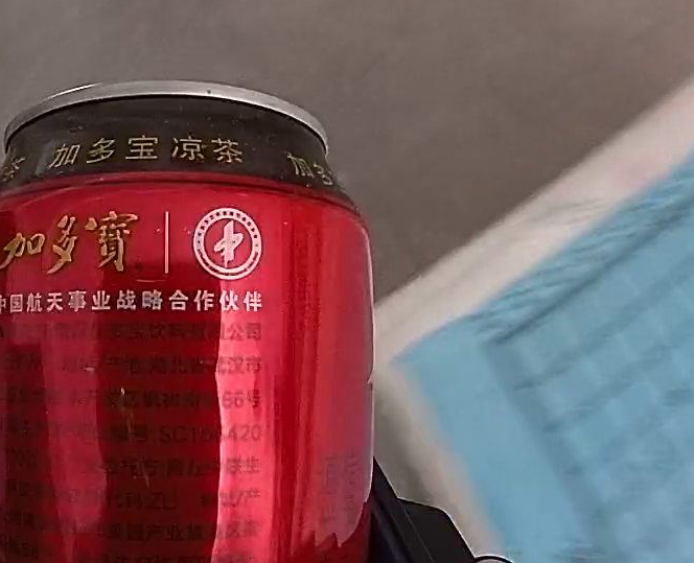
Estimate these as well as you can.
Q: distance camera the point at (267,19)
(Unit: inches)
A: 37.2
Q: Compare the depth of the point at (116,289) and the point at (352,282). Which is farther?
A: point at (352,282)
Q: distance from the point at (116,289) to the point at (192,348) (inches)?
A: 0.4
Q: I'd like the distance from the camera to the point at (192,348). (Unit: inches)
A: 2.7
Q: Judge whether the point at (19,176) lies more than 3.7 inches away from the camera. Reply YES or NO.
A: NO
Q: Could you estimate how far the point at (237,525) is from the camera (inches)?
A: 2.8
Q: What's the camera's distance to the point at (45,261) (inches)?
A: 2.7
